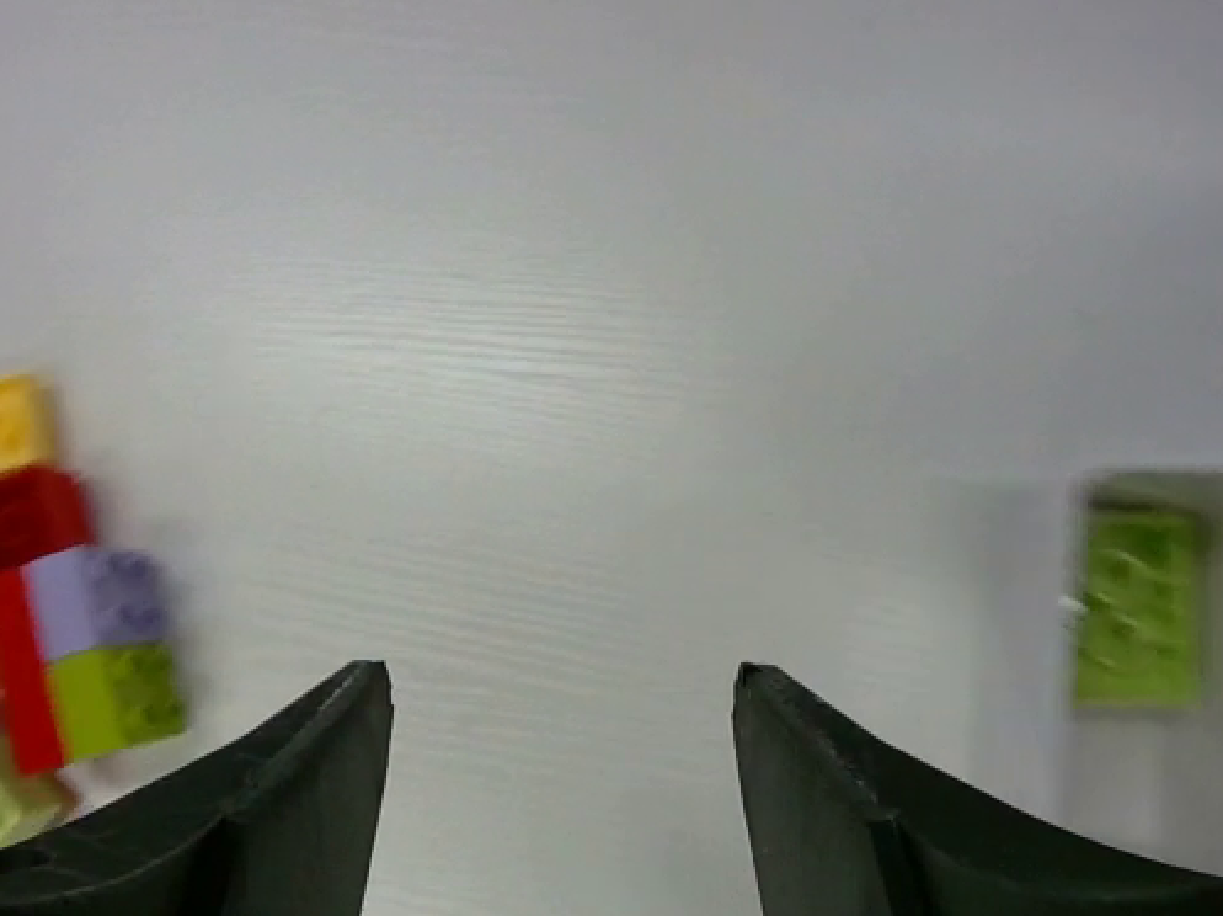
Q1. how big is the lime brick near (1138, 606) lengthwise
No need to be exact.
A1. 5 centimetres

